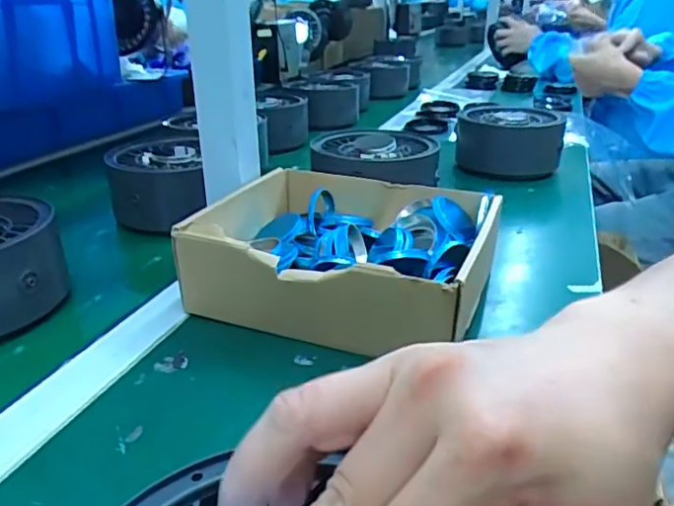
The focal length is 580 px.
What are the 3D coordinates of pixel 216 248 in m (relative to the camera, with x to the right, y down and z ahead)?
(-0.083, -0.003, 0.399)

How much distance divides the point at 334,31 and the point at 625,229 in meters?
1.135

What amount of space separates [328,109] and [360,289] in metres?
0.711

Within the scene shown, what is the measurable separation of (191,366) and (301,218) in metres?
0.174

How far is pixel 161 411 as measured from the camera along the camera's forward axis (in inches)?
13.52

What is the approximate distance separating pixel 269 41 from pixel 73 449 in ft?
4.141

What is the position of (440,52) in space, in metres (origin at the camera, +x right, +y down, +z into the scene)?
(0.413, -0.797, 2.310)

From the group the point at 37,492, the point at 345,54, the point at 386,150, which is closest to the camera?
the point at 37,492

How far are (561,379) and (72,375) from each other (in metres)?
0.313

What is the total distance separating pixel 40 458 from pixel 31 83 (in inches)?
25.75

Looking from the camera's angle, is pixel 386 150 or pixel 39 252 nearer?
pixel 39 252

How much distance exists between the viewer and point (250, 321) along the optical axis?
0.419 metres

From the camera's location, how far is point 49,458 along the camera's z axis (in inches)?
12.06

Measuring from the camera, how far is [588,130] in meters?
1.128

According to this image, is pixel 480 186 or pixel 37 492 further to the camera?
pixel 480 186

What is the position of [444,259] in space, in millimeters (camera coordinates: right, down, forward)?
(75, 4, 406)

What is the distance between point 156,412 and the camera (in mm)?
342

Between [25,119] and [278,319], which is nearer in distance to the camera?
[278,319]

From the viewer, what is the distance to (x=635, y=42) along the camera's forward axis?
117.1 cm

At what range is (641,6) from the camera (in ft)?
4.656

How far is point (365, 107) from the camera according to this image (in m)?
1.248

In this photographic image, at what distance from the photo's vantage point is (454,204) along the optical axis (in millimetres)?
487

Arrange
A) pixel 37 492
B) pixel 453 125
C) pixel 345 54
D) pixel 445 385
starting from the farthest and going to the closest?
pixel 345 54
pixel 453 125
pixel 37 492
pixel 445 385
